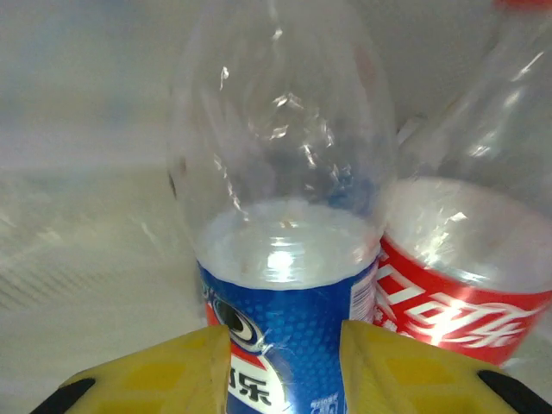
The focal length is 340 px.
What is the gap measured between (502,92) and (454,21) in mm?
63

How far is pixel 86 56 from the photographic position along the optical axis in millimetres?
303

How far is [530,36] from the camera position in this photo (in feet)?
0.774

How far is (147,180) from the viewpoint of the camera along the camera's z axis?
0.282 metres

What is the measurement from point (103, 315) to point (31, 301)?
2.87 inches

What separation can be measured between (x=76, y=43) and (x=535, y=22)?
37.5 cm

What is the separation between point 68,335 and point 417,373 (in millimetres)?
305

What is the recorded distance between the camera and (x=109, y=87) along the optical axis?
296 millimetres

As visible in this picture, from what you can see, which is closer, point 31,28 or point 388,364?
point 388,364

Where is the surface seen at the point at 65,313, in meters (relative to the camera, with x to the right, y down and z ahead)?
(-0.182, 0.091, 0.285)

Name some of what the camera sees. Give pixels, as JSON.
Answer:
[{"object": "blue label", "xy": [302, 332]}, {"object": "red label", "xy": [466, 293]}]

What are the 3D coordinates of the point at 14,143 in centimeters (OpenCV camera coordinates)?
(-24.7, -6.0, 31.1)

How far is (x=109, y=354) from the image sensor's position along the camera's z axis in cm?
27.3

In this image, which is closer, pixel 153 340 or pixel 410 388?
pixel 410 388

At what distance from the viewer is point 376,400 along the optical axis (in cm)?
6.1

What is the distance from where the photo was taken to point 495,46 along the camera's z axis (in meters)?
0.240

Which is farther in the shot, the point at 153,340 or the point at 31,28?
the point at 31,28

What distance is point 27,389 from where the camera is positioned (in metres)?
0.284
